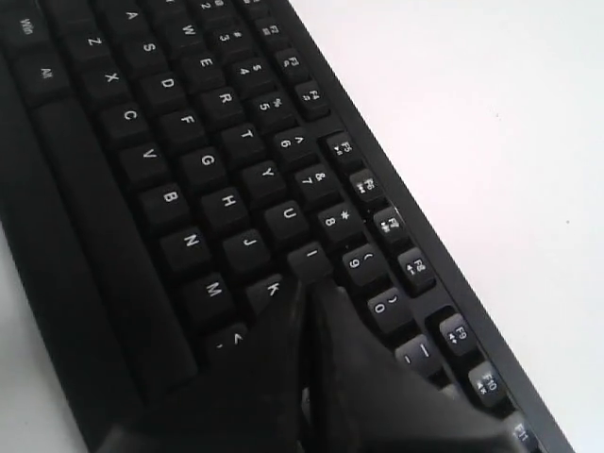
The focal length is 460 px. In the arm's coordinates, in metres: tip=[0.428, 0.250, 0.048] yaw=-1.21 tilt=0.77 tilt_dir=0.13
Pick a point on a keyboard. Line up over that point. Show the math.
Keyboard: pixel (192, 160)
Spot straight below the gripper: (274, 353)
Error right in the picture ≈ -0.035 m
Error up in the picture ≈ 0.070 m
Picture right, in the arm's axes = (cos(yaw), sin(yaw)) = (cos(-1.21), sin(-1.21)) = (0.353, -0.936)
Picture up, in the arm's axes = (-sin(yaw), cos(yaw)) = (0.936, 0.353)
Move = error right × picture right + error up × picture up = -0.035 × (0.353, -0.936) + 0.070 × (0.936, 0.353) = (0.053, 0.057) m
Goal = tip + move = (0.428, 0.250) + (0.053, 0.057) = (0.481, 0.307) m
Distance to move = √(0.053² + 0.057²) = 0.078 m
Lined up already (within 0.02 m)? 0.078 ≥ 0.02, so no
